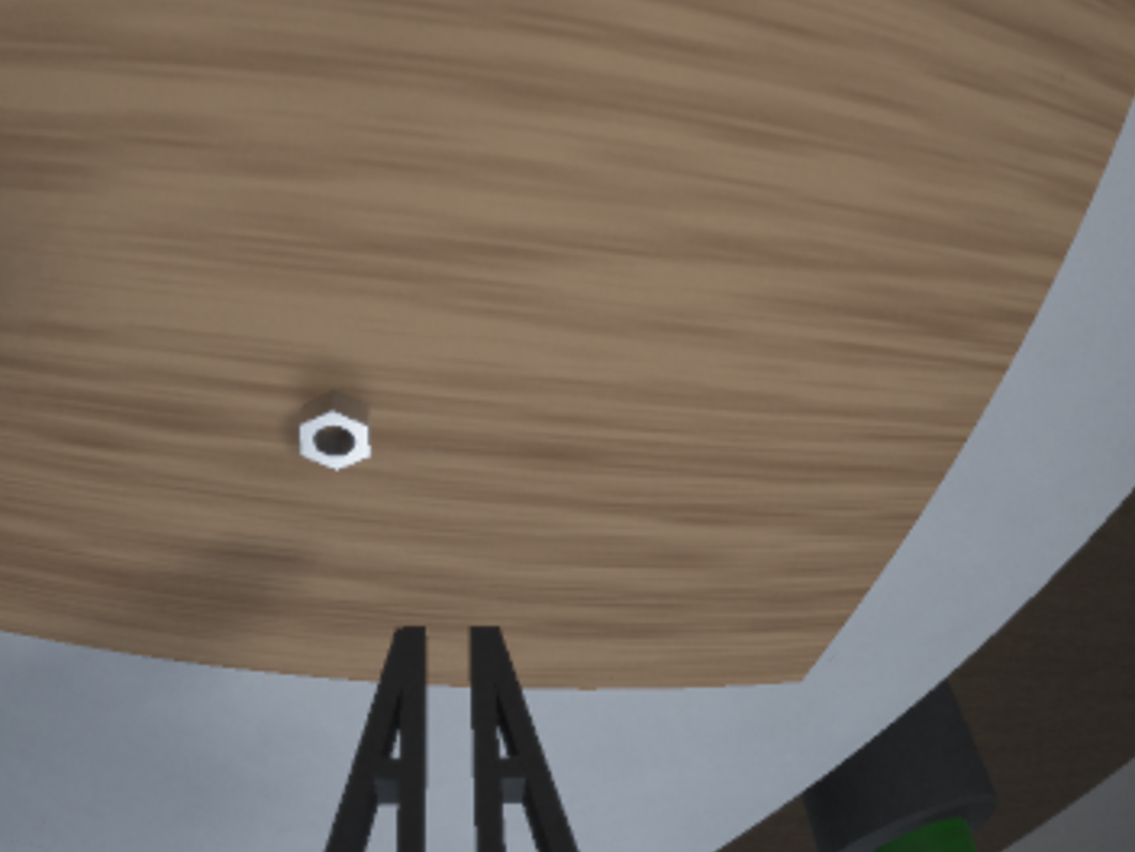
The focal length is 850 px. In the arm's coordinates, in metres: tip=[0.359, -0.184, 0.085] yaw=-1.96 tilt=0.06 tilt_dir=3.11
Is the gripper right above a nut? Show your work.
Nut: pixel (336, 443)
Where the gripper would land: (438, 407)
Offset right in the picture ≈ -0.020 m
Offset up in the picture ≈ -0.006 m
Picture right, in the arm's axes = (cos(yaw), sin(yaw)) = (cos(-1.96), sin(-1.96)) = (-0.379, -0.925)
Picture up, in the arm's axes = (-sin(yaw), cos(yaw)) = (0.925, -0.379)
Move = offset right × picture right + offset up × picture up = -0.020 × (-0.379, -0.925) + (-0.006) × (0.925, -0.379) = (0.002, 0.021) m
New position = tip + move = (0.359, -0.184) + (0.002, 0.021) = (0.361, -0.163) m
Length of the move = √(0.002² + 0.021²) = 0.021 m
Lined up (within 0.02 m)? 0.021 ≥ 0.02, so no
